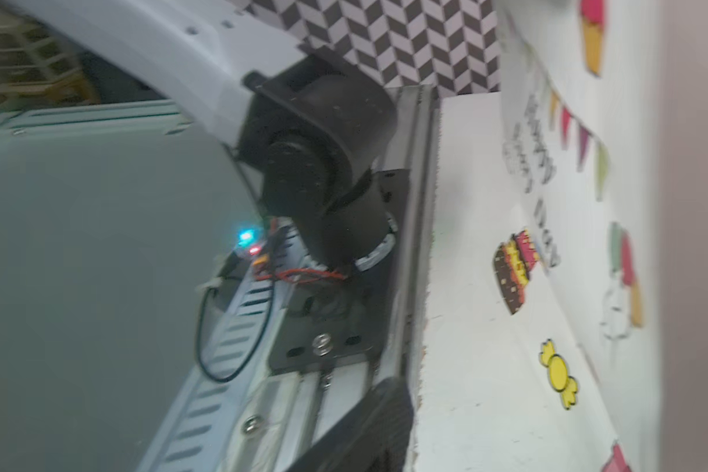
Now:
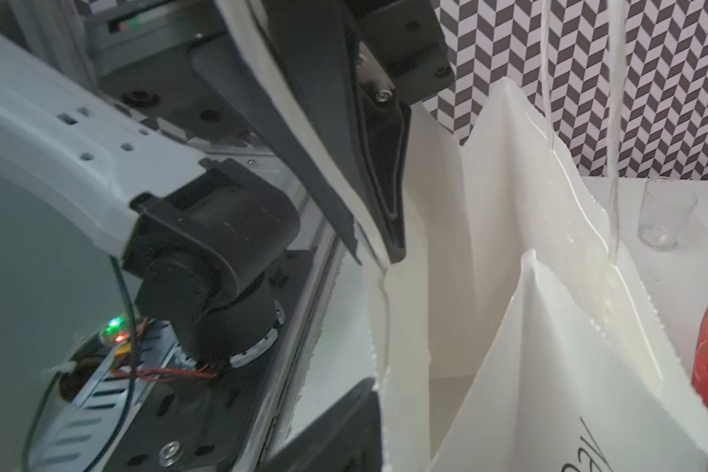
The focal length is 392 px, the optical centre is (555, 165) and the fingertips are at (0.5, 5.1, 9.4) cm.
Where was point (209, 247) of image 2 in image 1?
[323, 127]
